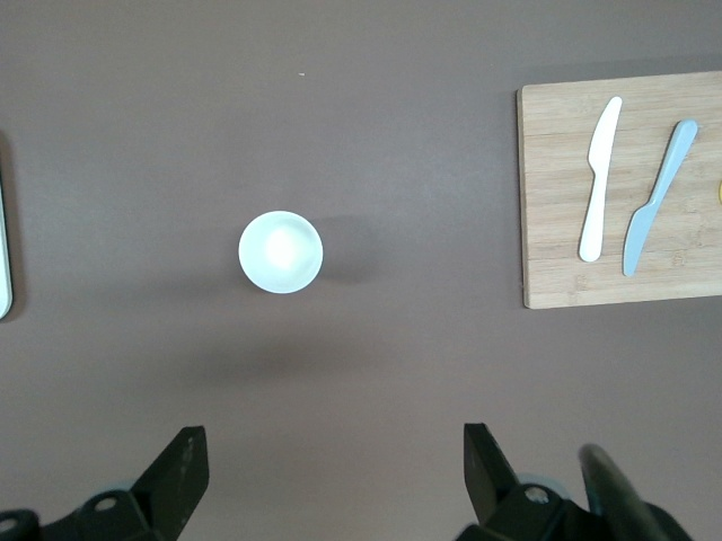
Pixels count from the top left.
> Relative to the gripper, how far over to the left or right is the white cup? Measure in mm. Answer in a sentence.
To line the gripper up with the white cup, it needs to move 71 millimeters left.
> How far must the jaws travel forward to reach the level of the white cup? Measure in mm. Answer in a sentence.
The approach depth from the fingertips to the white cup is about 282 millimeters.
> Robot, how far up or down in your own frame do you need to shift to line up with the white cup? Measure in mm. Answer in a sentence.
The up/down move of the end effector in its own frame that lines it up with the white cup is 53 millimeters up.
